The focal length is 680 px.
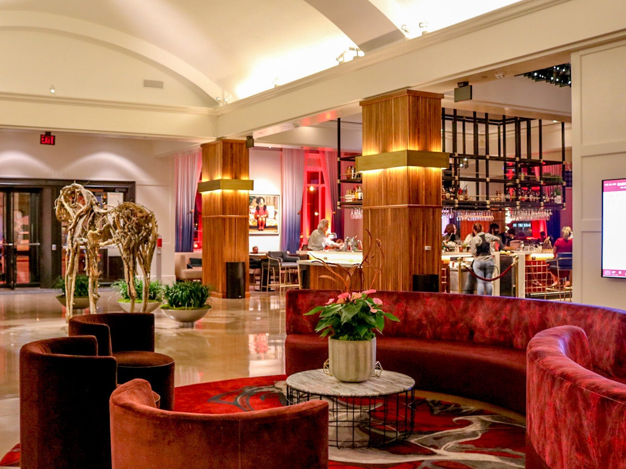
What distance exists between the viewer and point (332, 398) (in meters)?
4.59

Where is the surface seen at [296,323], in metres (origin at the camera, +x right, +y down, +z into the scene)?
(-0.16, 0.85, 6.46)

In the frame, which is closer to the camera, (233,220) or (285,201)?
(233,220)

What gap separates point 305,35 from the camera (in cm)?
1107

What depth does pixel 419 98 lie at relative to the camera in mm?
8971

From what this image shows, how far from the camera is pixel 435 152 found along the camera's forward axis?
895 centimetres

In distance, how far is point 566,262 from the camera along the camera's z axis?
11.8 meters

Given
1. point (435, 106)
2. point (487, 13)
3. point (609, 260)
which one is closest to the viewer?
point (609, 260)

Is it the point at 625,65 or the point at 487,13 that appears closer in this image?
the point at 625,65

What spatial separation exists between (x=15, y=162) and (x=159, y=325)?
25.0 ft

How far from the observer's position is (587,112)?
665 centimetres

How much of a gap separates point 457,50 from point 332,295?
11.9ft

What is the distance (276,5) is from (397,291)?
241 inches

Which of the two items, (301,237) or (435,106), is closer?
(435,106)

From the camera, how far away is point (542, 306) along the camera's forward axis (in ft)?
17.7

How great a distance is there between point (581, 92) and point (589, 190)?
97cm

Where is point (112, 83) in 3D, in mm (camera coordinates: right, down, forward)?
(-3917, -2947, 13309)

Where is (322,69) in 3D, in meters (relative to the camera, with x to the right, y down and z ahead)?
(0.15, -2.72, 11.21)

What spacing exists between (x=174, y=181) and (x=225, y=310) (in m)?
6.33

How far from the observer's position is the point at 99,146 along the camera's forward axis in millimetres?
16304

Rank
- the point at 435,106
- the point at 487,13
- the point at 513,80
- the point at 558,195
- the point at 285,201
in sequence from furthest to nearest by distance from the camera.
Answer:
the point at 285,201 > the point at 558,195 > the point at 513,80 > the point at 435,106 > the point at 487,13

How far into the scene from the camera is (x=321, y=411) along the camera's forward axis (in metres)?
2.60

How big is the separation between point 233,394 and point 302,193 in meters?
13.9
